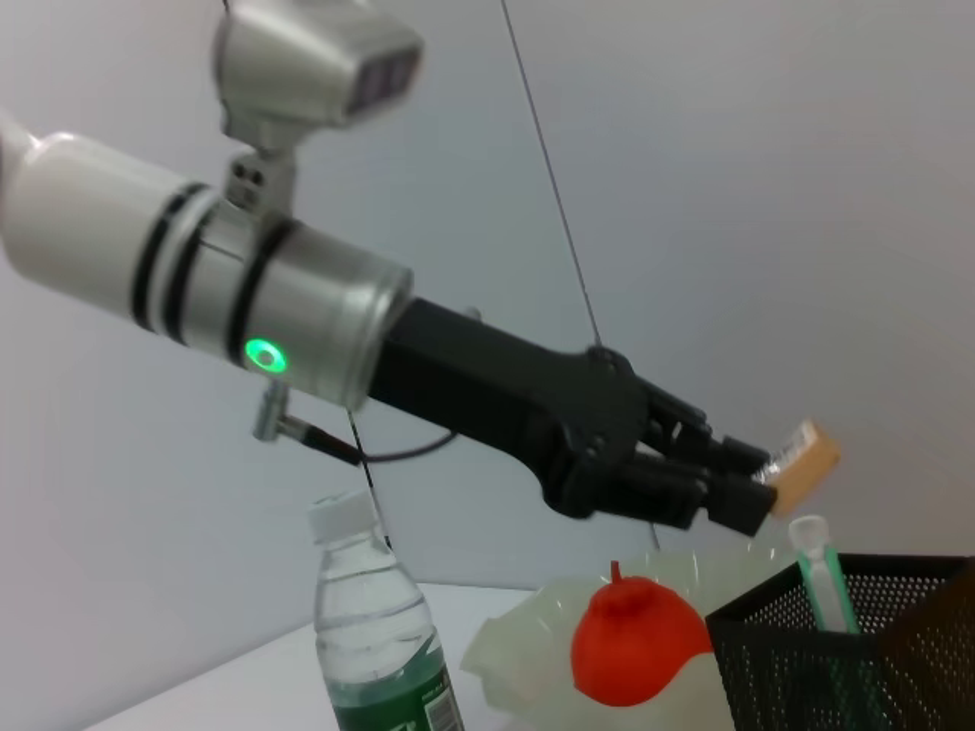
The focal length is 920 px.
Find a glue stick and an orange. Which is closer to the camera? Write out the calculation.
Glue stick: at (823, 576), depth ~ 37.5 cm
Orange: at (628, 644), depth ~ 52.7 cm
Compare the depths: 37.5 < 52.7
Closer to the camera: glue stick
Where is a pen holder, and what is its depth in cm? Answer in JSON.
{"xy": [853, 657], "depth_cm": 30.3}
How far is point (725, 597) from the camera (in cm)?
60.1
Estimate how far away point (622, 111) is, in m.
0.63
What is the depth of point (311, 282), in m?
0.34
